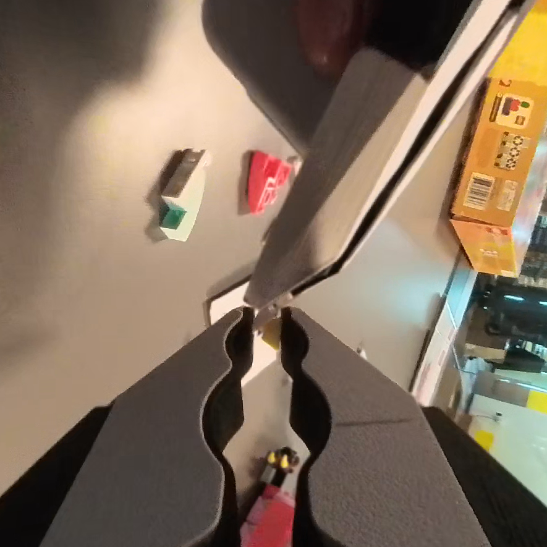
Along the camera's viewing axis, the spot at (132, 466) is 8 cm out.
The camera sees the spot at (203, 159) at a depth of 18 cm.
Judging by eye, the spot at (388, 162) is 11 cm from the camera.
Of the two, the spot at (263, 428) and the spot at (427, 449), the one nearest the camera is the spot at (427, 449).
From the viewpoint of this photo, the spot at (22, 148) is 13 cm away.
